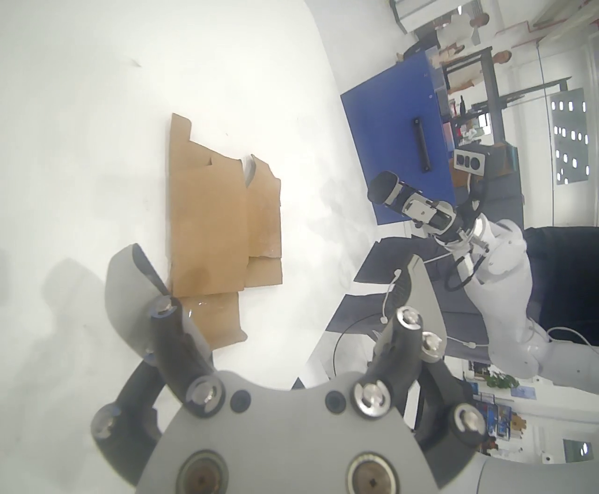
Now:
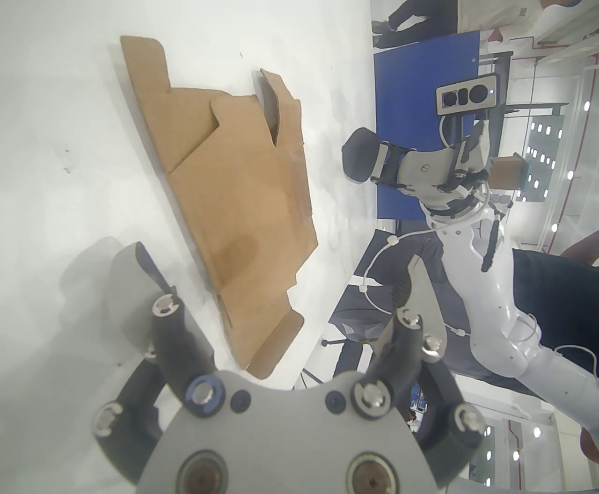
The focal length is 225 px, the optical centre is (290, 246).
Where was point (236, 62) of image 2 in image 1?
[226, 142]
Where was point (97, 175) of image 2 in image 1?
[163, 213]
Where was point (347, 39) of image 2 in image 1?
[311, 96]
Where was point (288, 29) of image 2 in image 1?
[259, 110]
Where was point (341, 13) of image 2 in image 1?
[302, 80]
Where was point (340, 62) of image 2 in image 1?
[308, 115]
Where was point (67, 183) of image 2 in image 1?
[151, 218]
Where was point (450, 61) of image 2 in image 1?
[409, 83]
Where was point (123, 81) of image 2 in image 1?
[170, 168]
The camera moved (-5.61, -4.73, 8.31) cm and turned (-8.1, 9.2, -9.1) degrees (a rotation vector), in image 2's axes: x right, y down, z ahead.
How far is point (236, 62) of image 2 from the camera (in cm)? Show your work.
Match in image 1: (226, 142)
Lens distortion: too large to triangulate
Estimated depth ≈ 15.0 cm
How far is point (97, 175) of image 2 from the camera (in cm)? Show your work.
Match in image 1: (163, 213)
Lens distortion: too large to triangulate
Estimated depth ≈ 9.4 cm
